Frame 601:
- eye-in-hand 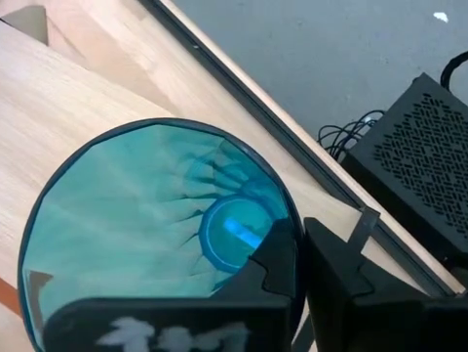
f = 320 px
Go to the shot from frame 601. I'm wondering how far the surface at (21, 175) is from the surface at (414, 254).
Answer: about 410 mm
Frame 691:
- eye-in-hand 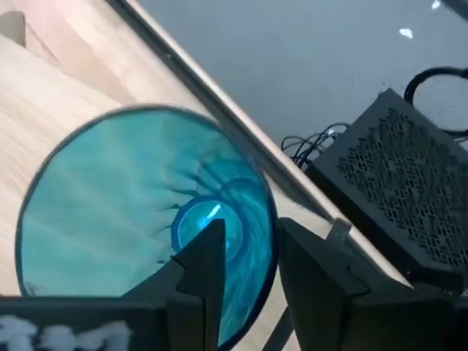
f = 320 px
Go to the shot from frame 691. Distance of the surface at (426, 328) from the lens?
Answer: about 40 mm
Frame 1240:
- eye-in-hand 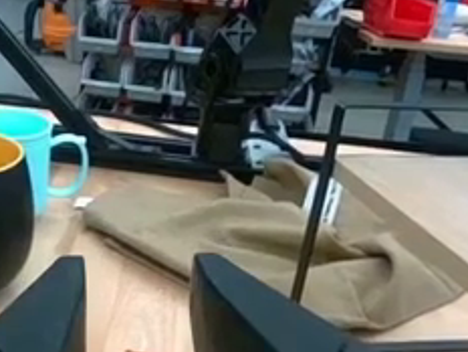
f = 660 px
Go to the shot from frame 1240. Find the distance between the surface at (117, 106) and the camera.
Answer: about 2287 mm
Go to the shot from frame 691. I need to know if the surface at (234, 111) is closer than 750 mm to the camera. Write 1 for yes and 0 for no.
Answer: 1
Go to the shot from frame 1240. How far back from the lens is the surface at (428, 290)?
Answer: about 565 mm
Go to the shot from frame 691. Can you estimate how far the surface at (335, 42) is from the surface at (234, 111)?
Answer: about 1117 mm
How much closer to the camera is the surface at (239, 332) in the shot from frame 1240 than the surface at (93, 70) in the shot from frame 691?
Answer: 372 mm
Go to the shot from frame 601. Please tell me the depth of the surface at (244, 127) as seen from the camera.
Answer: about 417 mm
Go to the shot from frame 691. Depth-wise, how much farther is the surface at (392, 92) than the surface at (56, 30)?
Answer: about 234 mm
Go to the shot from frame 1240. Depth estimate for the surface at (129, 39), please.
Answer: about 2200 mm
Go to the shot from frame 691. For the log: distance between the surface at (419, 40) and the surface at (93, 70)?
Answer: about 1370 mm
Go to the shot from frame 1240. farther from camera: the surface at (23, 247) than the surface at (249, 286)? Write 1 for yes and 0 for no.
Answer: 1
